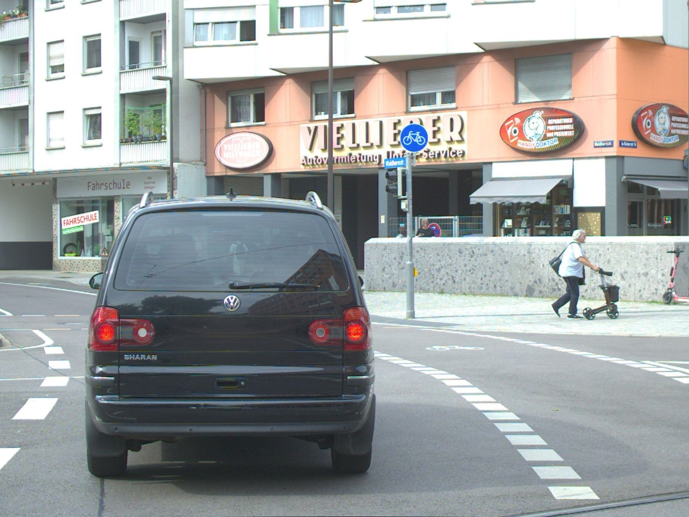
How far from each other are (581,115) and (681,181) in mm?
3608

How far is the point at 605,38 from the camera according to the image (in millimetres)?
42247

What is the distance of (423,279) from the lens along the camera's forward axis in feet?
124

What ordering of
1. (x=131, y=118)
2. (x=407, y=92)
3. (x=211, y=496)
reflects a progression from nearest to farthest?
1. (x=211, y=496)
2. (x=407, y=92)
3. (x=131, y=118)

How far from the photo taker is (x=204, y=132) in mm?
54529

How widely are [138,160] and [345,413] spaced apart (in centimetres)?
4872

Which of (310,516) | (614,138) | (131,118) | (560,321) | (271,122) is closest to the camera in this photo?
(310,516)

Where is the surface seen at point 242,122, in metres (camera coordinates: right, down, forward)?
(-3.72, -4.95, 53.90)

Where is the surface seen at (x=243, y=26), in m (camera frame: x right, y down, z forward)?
(-3.61, -8.19, 52.43)

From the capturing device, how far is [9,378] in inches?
615

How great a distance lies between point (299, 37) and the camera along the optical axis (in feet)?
161

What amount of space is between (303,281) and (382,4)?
3867 centimetres

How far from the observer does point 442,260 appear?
123ft

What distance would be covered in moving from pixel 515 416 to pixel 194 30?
43672 millimetres

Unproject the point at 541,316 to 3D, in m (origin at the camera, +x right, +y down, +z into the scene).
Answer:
(3.93, 1.15, 29.36)

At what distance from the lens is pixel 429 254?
37705mm

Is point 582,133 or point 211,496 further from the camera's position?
point 582,133

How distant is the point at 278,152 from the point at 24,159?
1472 cm

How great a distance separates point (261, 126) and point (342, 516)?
4554cm

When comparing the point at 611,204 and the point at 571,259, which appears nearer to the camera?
the point at 571,259

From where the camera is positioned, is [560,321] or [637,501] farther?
[560,321]

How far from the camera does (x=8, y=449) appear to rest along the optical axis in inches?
399

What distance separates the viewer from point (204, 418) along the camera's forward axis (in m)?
7.88
